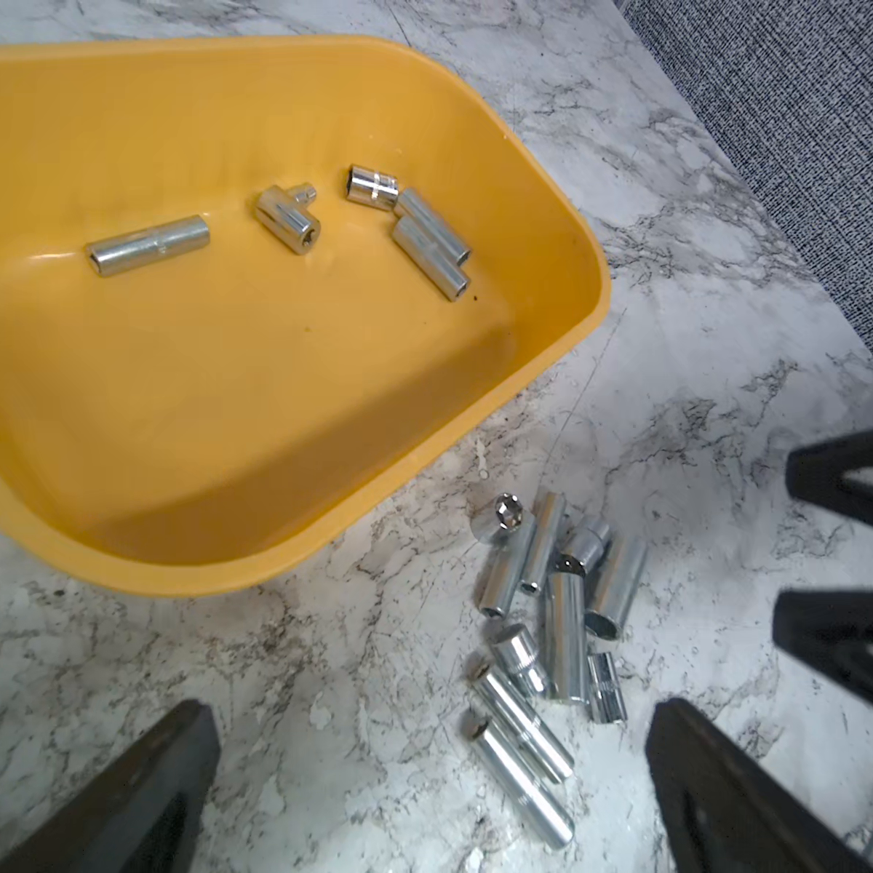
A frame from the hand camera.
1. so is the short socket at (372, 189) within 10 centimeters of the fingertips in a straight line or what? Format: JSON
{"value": false}
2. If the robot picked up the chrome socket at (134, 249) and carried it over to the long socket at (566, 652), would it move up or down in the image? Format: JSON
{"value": "down"}
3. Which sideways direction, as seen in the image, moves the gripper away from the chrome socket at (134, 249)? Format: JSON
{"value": "right"}
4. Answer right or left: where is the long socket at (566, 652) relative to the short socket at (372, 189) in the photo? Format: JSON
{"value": "right"}
